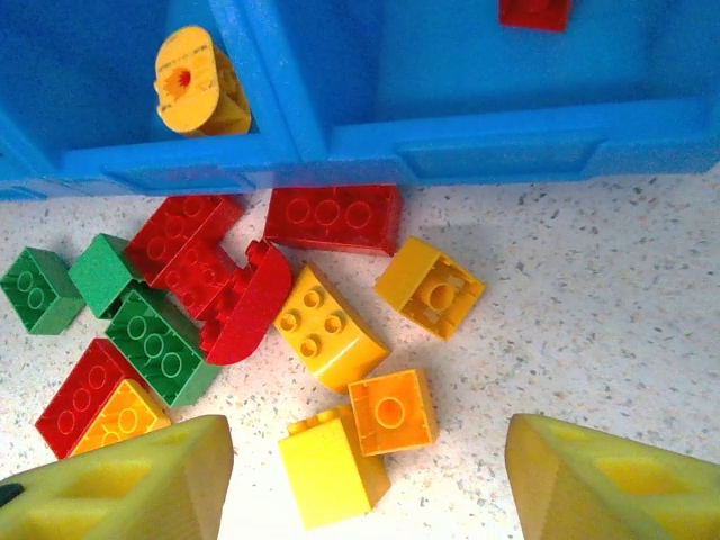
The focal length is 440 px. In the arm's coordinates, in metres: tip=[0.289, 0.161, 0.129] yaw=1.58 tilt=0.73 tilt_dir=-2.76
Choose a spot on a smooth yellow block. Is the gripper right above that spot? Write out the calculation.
Smooth yellow block: at (339, 484)
Spot straight below the gripper: (446, 399)
Error right in the picture ≈ -0.041 m
Error up in the picture ≈ -0.033 m
Picture right, in the arm's axes = (cos(yaw), sin(yaw)) = (cos(1.58), sin(1.58)) = (-0.009, 1.000)
Picture up, in the arm's axes = (-sin(yaw), cos(yaw)) = (-1.000, -0.009)
Move = error right × picture right + error up × picture up = -0.041 × (-0.009, 1.000) + (-0.033) × (-1.000, -0.009) = (0.033, -0.041) m
Target = tip + move = (0.289, 0.161) + (0.033, -0.041) = (0.322, 0.120) m
Distance to move = √(0.033² + (-0.041)²) = 0.053 m
Lined up (within 0.02 m)? 0.053 ≥ 0.02, so no
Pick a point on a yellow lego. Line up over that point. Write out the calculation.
Yellow lego: at (423, 284)
Spot straight below the gripper: (446, 399)
Error right in the picture ≈ -0.004 m
Error up in the picture ≈ 0.050 m
Picture right, in the arm's axes = (cos(yaw), sin(yaw)) = (cos(1.58), sin(1.58)) = (-0.009, 1.000)
Picture up, in the arm's axes = (-sin(yaw), cos(yaw)) = (-1.000, -0.009)
Move = error right × picture right + error up × picture up = -0.004 × (-0.009, 1.000) + 0.050 × (-1.000, -0.009) = (-0.050, -0.004) m
Target = tip + move = (0.289, 0.161) + (-0.050, -0.004) = (0.239, 0.157) m
Distance to move = √((-0.050)² + (-0.004)²) = 0.050 m
Already lined up (within 0.02 m)? 0.050 ≥ 0.02, so no
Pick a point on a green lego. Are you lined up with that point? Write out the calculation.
Green lego: at (38, 287)
Spot straight below the gripper: (446, 399)
Error right in the picture ≈ -0.240 m
Error up in the picture ≈ 0.064 m
Picture right, in the arm's axes = (cos(yaw), sin(yaw)) = (cos(1.58), sin(1.58)) = (-0.009, 1.000)
Picture up, in the arm's axes = (-sin(yaw), cos(yaw)) = (-1.000, -0.009)
Move = error right × picture right + error up × picture up = -0.240 × (-0.009, 1.000) + 0.064 × (-1.000, -0.009) = (-0.062, -0.241) m
Target = tip + move = (0.289, 0.161) + (-0.062, -0.241) = (0.227, -0.080) m
Distance to move = √((-0.062)² + (-0.241)²) = 0.249 m
Lined up (within 0.02 m)? 0.249 ≥ 0.02, so no
